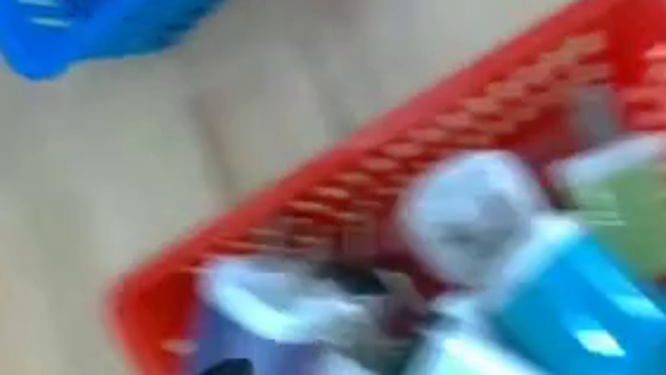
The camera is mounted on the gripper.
By my estimate, pixel (261, 321) is 18.0 centimeters from the camera.
Pixel (231, 176) sits 25.1 centimeters from the camera.
Pixel (418, 283) sits 20.5 centimeters from the camera.
Pixel (41, 105) lies at roughly 27.4 centimeters from the camera.
The distance between the lens and pixel (337, 200) is 20.1 centimeters.
